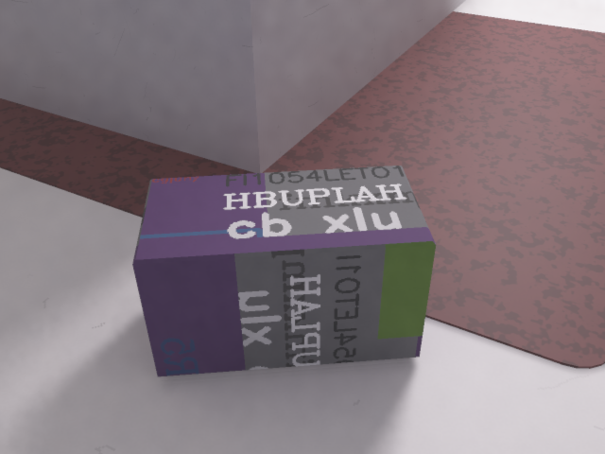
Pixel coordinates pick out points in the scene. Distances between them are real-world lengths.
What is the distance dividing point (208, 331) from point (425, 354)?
68mm

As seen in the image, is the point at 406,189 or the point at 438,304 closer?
the point at 406,189

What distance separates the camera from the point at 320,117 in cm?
31.7

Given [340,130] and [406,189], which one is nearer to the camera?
[406,189]

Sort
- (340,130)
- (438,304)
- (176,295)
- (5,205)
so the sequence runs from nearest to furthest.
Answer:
(176,295), (438,304), (5,205), (340,130)

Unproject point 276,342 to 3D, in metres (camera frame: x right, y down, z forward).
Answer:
(-0.008, 0.034, 0.179)

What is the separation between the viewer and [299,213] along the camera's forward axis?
174mm

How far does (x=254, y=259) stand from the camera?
16.1 centimetres

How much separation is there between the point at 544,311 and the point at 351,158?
11.9 cm

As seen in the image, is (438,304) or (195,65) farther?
(195,65)

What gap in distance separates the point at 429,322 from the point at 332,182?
2.28 inches

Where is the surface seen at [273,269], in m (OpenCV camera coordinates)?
(-0.008, 0.011, 0.163)

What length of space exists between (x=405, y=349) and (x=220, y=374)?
0.056 m

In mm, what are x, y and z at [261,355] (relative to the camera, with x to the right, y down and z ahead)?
(-12, 38, 182)

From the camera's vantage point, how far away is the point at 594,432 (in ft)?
0.552

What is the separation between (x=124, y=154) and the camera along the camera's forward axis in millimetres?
295

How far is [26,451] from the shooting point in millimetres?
165

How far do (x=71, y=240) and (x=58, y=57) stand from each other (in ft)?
0.375

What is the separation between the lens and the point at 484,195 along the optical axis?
26.3 cm

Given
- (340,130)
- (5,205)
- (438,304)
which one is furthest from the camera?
(340,130)

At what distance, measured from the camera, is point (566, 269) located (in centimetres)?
22.3

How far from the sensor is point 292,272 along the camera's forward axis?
6.47 inches

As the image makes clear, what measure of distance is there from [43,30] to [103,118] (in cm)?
5.0
